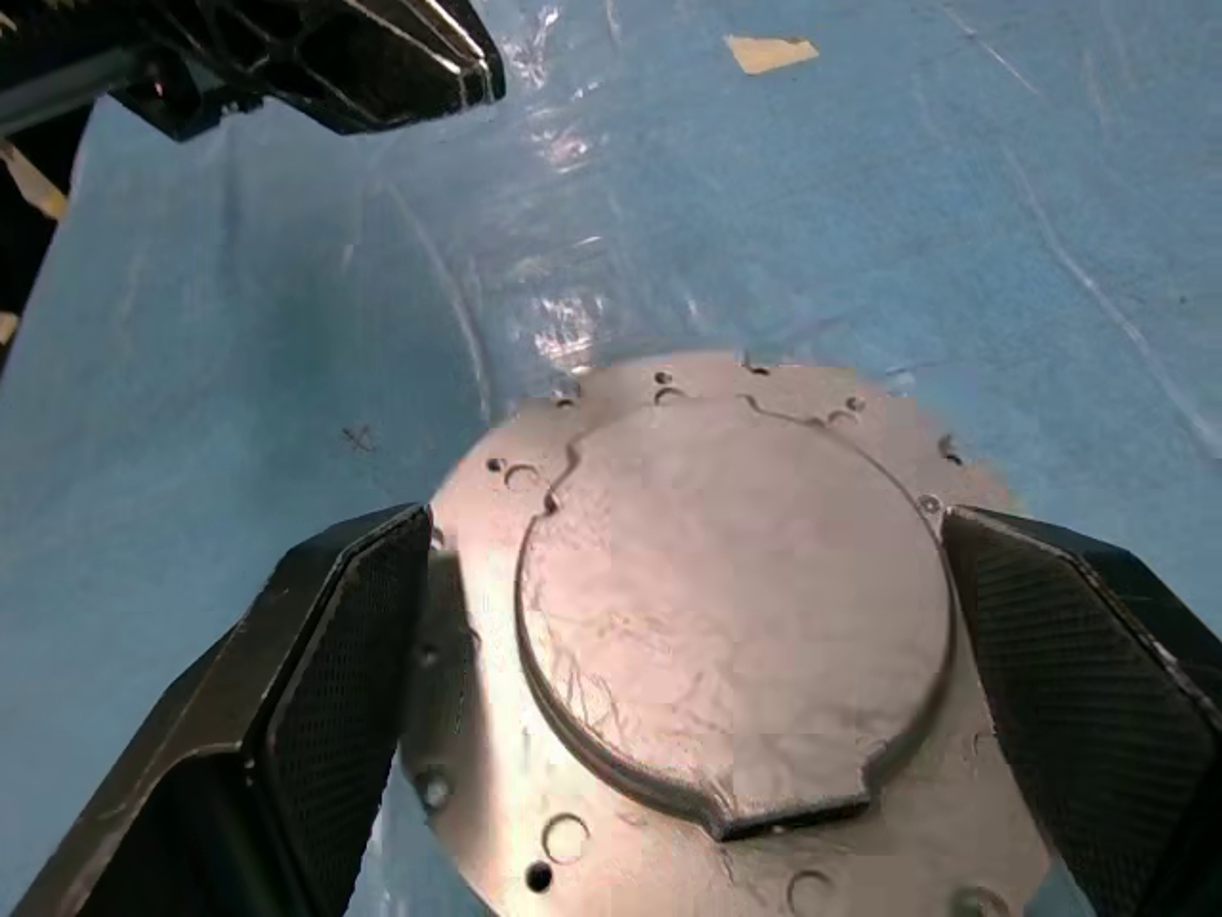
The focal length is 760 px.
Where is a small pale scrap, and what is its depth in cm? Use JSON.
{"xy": [757, 56], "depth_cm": 25.4}
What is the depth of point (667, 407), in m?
0.108
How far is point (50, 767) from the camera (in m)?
0.156
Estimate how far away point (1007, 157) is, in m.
0.205
